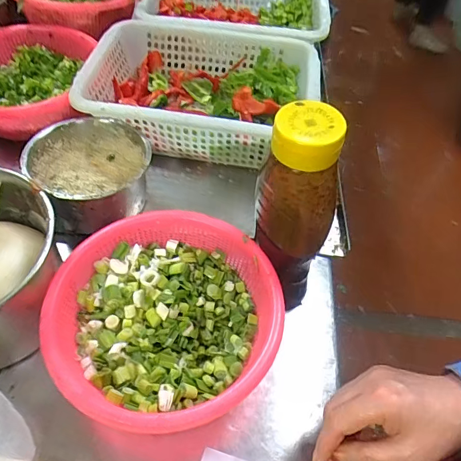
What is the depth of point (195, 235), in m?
0.372
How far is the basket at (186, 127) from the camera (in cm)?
58.5
